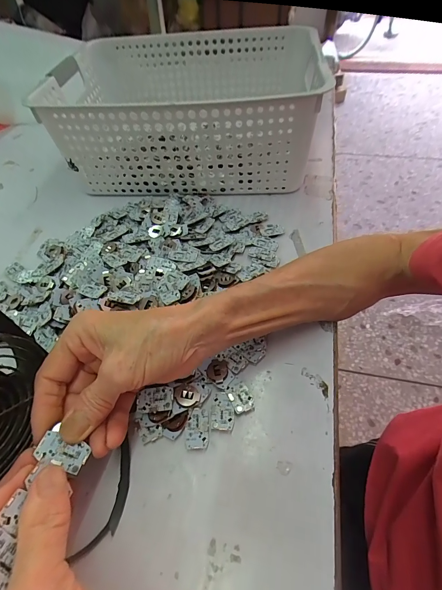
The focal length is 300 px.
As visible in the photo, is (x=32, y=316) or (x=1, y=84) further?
(x=1, y=84)

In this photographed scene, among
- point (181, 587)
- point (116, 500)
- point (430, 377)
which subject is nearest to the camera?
point (181, 587)

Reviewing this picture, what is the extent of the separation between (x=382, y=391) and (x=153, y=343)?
1071mm

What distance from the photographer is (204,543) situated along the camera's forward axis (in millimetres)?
195

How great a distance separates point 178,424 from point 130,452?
4.0 cm

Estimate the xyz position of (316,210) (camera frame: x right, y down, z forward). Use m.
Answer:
(0.124, -0.109, 0.391)

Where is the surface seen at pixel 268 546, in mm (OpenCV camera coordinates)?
(30, 159, 192)

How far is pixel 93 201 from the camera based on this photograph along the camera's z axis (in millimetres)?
431

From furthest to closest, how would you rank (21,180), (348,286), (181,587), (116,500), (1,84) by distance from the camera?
(1,84), (21,180), (348,286), (116,500), (181,587)

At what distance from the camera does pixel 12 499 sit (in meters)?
0.154

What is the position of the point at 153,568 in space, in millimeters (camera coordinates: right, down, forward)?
(-42, 169, 188)

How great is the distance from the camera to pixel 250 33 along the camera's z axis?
46.1cm

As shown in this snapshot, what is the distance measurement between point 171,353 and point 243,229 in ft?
0.710

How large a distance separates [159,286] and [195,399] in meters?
0.114

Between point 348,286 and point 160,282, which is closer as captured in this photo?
point 348,286

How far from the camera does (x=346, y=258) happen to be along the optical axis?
26.4 centimetres

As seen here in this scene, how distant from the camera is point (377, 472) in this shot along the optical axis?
347 millimetres

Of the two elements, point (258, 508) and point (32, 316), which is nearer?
point (258, 508)

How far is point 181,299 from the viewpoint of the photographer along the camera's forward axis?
0.285 m

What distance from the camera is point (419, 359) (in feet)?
3.600

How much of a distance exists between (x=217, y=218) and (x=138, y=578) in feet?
1.108

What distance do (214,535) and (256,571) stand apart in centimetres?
3.1

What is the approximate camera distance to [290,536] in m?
0.194
